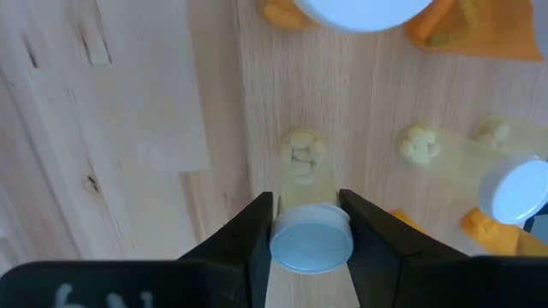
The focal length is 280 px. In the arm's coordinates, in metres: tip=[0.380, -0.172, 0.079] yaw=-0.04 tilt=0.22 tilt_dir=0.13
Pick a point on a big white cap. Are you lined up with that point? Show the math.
Big white cap: at (348, 15)
Spot straight below the gripper: (304, 202)
Gap right in the image ≈ -0.001 m
Gap up in the image ≈ 0.062 m
Image right, in the arm's axes = (cos(yaw), sin(yaw)) = (cos(-0.04), sin(-0.04)) = (0.999, -0.040)
Image up, in the arm's axes = (-sin(yaw), cos(yaw)) = (0.040, 0.999)
Move = gap right × image right + gap up × image up = -0.001 × (0.999, -0.040) + 0.062 × (0.040, 0.999) = (0.001, 0.062) m
Target = tip + move = (0.380, -0.172) + (0.001, 0.062) = (0.381, -0.110) m
Length of the move = √(0.001² + 0.062²) = 0.062 m
Lined up (within 0.02 m)? 0.062 ≥ 0.02, so no
